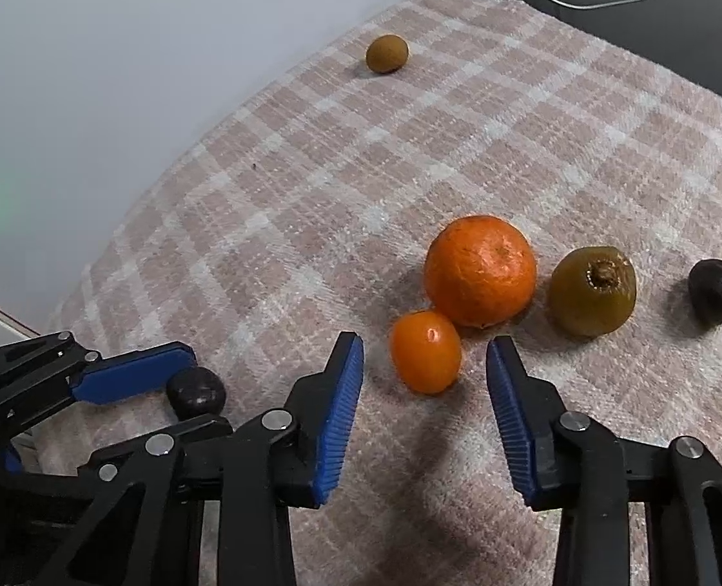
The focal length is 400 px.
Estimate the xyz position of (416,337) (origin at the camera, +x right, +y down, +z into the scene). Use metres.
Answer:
(0.018, 0.014, 0.126)

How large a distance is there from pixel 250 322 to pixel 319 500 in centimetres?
10.8

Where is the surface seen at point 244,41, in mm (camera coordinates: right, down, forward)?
(-87, -166, 224)

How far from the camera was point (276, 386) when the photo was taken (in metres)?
0.15

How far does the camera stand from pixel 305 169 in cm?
20.3

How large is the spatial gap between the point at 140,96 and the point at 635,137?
293 millimetres

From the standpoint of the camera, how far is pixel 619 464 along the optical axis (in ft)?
0.19

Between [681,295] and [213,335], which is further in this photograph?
[213,335]

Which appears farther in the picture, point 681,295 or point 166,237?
point 166,237

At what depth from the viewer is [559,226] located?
147 mm

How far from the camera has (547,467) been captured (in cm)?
6.7

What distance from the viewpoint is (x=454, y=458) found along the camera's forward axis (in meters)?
0.12

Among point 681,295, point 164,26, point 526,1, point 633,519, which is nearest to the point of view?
point 633,519

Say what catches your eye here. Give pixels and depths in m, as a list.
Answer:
- dark round fruit (196, 393): 0.145 m
- bigger mandarin (479, 270): 0.120 m
- green-brown fruit (594, 291): 0.109 m
- small orange fruit (426, 359): 0.125 m

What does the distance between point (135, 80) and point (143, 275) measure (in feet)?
0.40

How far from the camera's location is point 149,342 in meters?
0.18

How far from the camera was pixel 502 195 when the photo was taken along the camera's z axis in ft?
0.53

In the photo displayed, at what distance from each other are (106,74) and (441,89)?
0.691ft
